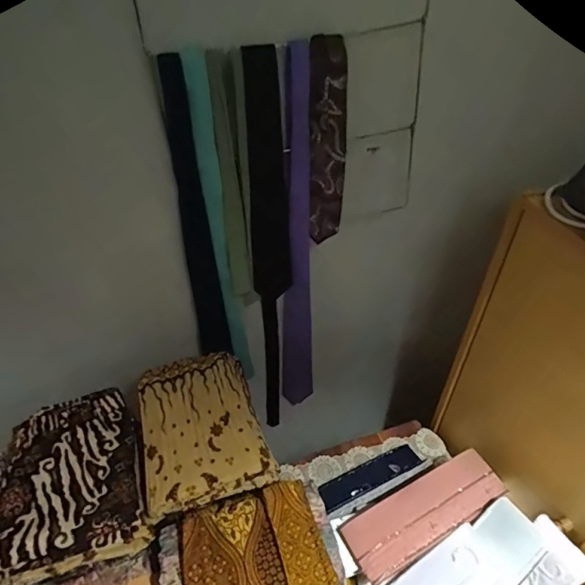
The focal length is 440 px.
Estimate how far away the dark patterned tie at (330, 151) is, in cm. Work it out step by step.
Endpoints: (327, 34), (327, 238)
True size ~ 34.9 cm
Size in pixels = 238 - 34 = 204 px
Distance from the camera = focal length * true size / size in pixels = 440 * 34.9 / 204 = 75.3 cm
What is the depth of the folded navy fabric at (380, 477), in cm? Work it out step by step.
Endpoints: (326, 512), (426, 459)
True size ~ 22.9 cm
Size in pixels = sqrt((426 - 326)**2 + (512 - 459)**2) = 113 px
Distance from the camera = focal length * true size / size in pixels = 440 * 22.9 / 113 = 89.2 cm
